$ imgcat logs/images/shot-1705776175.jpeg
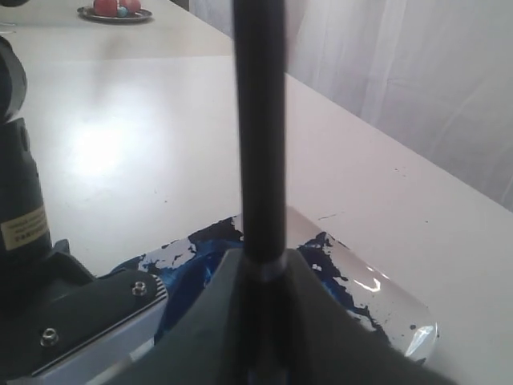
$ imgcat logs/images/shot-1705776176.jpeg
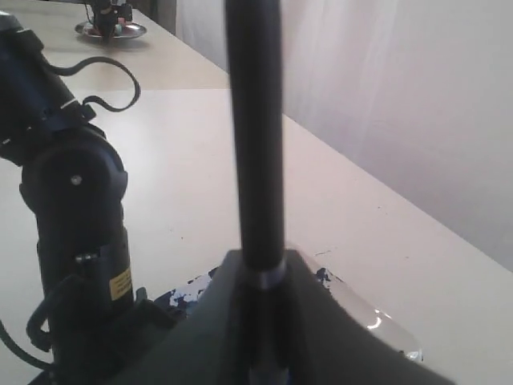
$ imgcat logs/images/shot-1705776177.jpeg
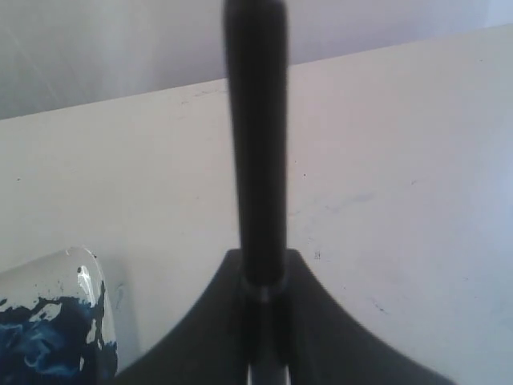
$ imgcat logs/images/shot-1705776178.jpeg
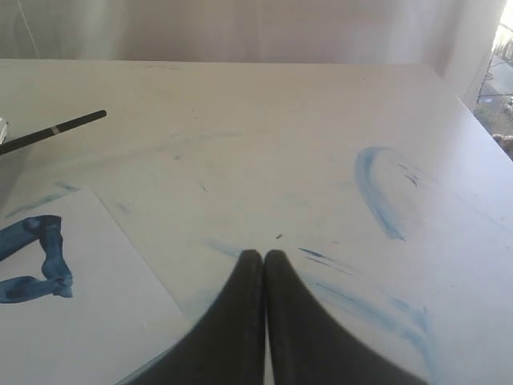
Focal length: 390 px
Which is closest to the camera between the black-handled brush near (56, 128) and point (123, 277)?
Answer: point (123, 277)
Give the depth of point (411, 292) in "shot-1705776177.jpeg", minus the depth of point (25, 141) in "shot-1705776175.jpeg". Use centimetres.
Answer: 10.5cm
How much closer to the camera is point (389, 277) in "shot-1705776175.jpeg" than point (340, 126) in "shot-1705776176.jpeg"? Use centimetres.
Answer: 60.2cm
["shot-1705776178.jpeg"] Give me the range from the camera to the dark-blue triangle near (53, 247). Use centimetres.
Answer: 33.9cm
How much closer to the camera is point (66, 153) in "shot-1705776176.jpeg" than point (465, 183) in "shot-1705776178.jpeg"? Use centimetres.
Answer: 16.9cm
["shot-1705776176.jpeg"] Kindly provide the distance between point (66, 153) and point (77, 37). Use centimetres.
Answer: 159.3cm
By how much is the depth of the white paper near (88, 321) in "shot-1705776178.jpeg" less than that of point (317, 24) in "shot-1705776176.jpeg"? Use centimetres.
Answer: 79.7cm
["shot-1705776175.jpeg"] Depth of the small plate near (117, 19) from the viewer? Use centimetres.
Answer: 144.1cm
